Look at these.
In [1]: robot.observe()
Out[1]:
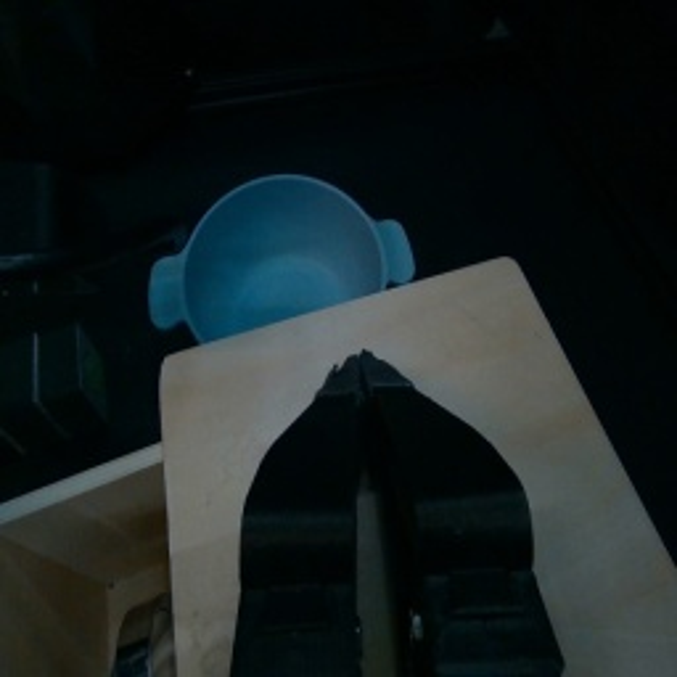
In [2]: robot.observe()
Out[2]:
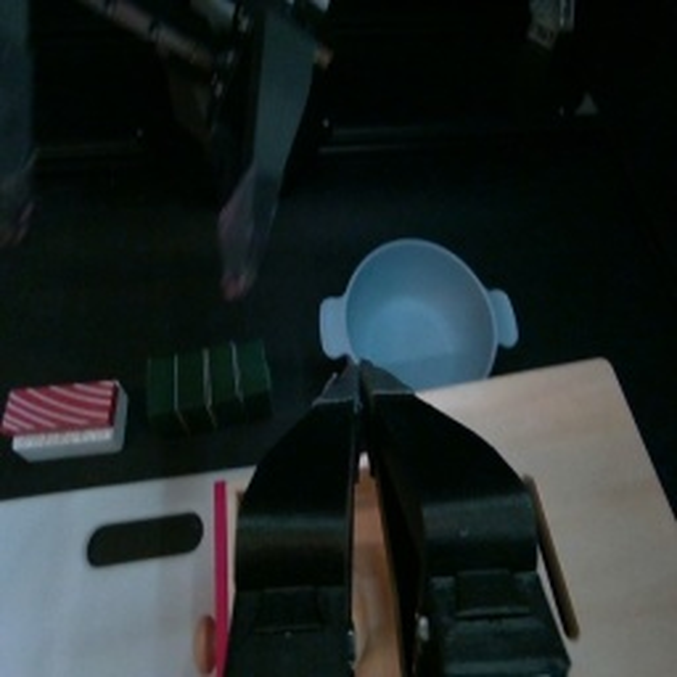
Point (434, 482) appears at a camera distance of 3.0 inches.
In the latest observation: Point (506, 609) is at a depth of 2.6 inches.
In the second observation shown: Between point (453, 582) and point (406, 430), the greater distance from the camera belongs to point (406, 430).
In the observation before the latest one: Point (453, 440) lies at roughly 3.5 inches from the camera.
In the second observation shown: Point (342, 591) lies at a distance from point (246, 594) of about 0.6 inches.
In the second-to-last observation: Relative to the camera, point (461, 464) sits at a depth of 3.2 inches.
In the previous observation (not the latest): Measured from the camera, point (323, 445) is 3.6 inches away.
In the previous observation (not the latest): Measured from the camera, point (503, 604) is 2.7 inches away.
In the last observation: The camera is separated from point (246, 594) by 2.8 inches.
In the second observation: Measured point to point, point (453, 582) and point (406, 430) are 1.2 inches apart.
